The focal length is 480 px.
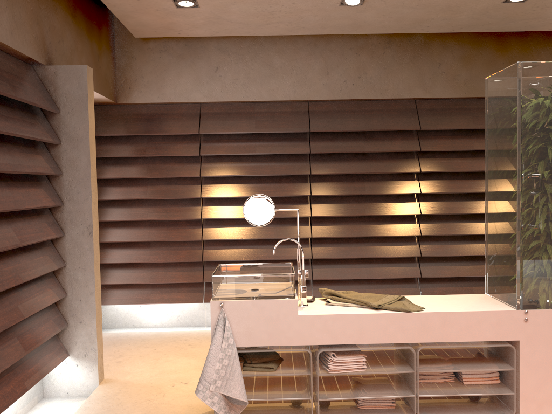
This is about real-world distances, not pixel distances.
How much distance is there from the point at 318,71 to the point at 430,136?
1.17m

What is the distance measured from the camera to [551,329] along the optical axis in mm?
2346

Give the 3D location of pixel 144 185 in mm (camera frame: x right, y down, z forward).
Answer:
(-1182, -197, 4305)

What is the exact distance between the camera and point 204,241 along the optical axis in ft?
14.3

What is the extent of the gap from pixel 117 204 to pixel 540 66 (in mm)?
3439

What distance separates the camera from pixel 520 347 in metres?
2.35

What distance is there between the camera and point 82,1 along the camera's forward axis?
11.5 feet

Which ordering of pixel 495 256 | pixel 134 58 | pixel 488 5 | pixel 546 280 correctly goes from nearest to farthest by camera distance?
pixel 546 280, pixel 495 256, pixel 488 5, pixel 134 58

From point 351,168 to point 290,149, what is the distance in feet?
1.87

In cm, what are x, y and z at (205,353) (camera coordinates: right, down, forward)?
(-53, 109, 355)

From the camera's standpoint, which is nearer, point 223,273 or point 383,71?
point 223,273

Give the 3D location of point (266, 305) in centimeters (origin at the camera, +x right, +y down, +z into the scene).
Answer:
(-5, 48, 233)

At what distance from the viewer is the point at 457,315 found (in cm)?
234

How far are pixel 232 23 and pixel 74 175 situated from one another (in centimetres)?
171

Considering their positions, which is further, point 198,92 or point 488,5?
point 198,92

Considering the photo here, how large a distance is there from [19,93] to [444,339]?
2.50 meters

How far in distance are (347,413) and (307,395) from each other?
0.24 metres

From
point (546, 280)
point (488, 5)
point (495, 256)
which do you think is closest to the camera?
point (546, 280)

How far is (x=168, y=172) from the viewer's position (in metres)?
4.25

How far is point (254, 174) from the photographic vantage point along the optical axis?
424cm

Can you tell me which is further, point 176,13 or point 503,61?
point 503,61

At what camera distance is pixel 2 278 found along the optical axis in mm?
2314

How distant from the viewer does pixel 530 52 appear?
4297mm
